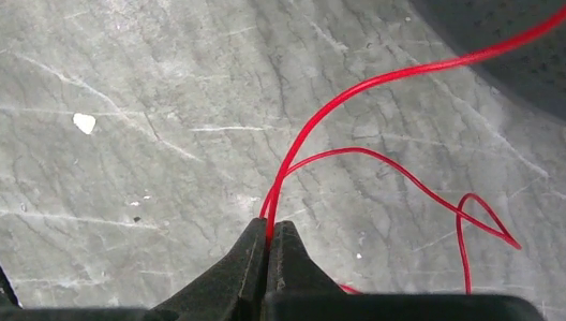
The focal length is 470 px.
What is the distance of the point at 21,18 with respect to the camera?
0.204m

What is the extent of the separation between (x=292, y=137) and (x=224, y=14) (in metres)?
0.060

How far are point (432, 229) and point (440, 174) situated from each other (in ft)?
0.087

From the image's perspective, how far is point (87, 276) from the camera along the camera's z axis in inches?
9.15

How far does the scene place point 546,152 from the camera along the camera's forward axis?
0.665 feet

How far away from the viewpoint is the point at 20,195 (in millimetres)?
224

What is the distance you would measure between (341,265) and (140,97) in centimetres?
12.1

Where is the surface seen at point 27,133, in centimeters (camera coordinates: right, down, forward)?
(-11.8, -1.2, 21.6)

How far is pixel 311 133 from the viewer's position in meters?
0.208

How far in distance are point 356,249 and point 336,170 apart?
0.040 metres

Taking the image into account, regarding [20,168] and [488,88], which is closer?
[488,88]

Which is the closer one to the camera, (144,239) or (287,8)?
(287,8)

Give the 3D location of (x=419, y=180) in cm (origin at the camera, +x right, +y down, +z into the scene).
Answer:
(6.2, 0.9, 21.0)

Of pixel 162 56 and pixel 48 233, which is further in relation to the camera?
pixel 48 233

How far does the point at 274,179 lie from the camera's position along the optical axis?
0.694 ft

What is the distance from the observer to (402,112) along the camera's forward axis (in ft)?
0.665

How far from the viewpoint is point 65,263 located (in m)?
0.231

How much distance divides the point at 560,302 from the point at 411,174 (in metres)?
0.099

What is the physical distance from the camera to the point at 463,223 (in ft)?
0.698

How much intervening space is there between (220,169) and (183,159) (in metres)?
0.017

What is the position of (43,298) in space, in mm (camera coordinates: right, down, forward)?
(-123, 71, 237)
